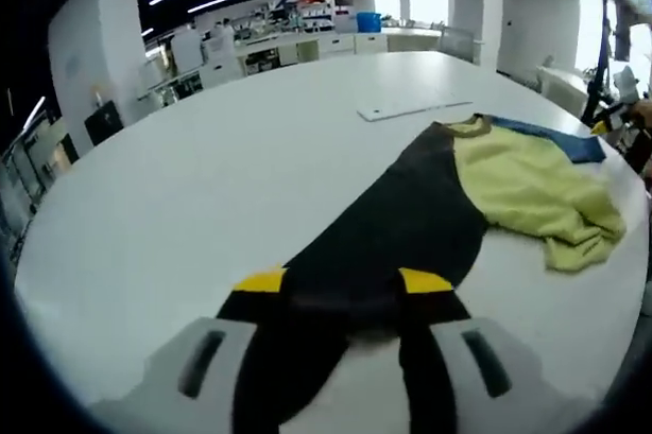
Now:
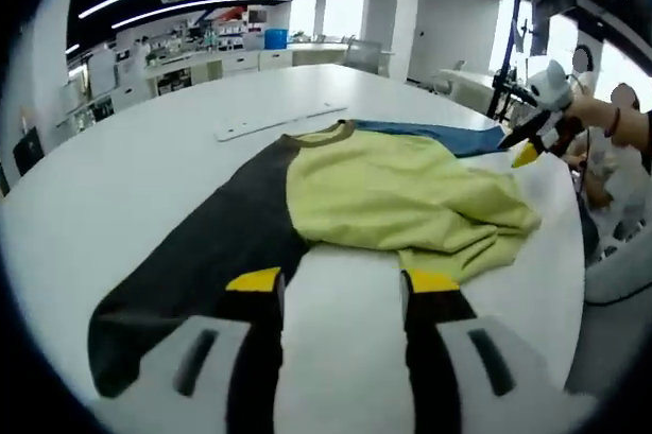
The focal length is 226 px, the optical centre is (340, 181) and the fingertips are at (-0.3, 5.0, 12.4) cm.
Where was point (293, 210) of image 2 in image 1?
[470, 194]
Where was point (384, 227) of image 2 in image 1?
[539, 216]
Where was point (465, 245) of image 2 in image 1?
[582, 240]
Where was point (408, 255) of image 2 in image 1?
[552, 242]
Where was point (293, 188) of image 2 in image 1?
[463, 174]
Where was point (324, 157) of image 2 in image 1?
[478, 148]
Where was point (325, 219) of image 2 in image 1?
[498, 204]
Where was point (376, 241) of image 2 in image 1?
[536, 227]
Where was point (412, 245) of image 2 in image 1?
[554, 235]
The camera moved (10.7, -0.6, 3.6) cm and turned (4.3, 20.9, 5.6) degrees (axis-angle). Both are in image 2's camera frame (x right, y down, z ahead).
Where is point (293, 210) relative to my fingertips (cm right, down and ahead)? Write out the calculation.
In image 1: (470, 194)
Lens distortion: too large to triangulate
Depth by eye ≈ 22.3 cm
Right of the camera = (x - centre x) * depth / focal length = (293 - 340) * 22.3 / 226 = -4.6 cm
Down from the camera = (y - centre y) * depth / focal length = (210 - 181) * 22.3 / 226 = 2.9 cm
Offset = (right, down, depth) - fingertips = (-4.6, 2.9, 22.3) - (-0.3, 5.0, 12.4) = (-4.3, -2.1, 9.9) cm
Between the fingers? no
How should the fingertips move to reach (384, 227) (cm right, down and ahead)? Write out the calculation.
In image 1: (539, 216)
Lens distortion: too large to triangulate
Depth by eye ≈ 20.3 cm
Right of the camera ≈ 4.1 cm
Down from the camera ≈ 4.3 cm
Offset = (right, down, depth) - fingertips = (4.1, 4.3, 20.3) - (-0.3, 5.0, 12.4) = (4.4, -0.7, 7.9) cm
Between the fingers? no
